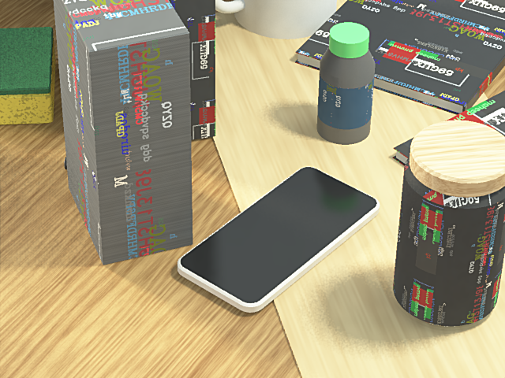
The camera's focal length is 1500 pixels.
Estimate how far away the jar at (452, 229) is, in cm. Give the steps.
Actual size ≈ 13.9 cm
Opposite edges: (443, 326), (463, 120)
Size in pixels = √((463 − 443)² + (326 − 120)²) = 207 px
Distance from the camera = focal length × actual size / size in pixels = 1500 × 13.9 / 207 = 100.7 cm
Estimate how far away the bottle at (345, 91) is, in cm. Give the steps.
Actual size ≈ 9.7 cm
Opposite edges: (342, 144), (350, 22)
Size in pixels = √((350 − 342)² + (144 − 22)²) = 122 px
Distance from the camera = focal length × actual size / size in pixels = 1500 × 9.7 / 122 = 119.3 cm
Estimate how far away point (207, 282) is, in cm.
103.9
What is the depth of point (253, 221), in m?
1.090
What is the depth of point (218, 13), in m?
1.327
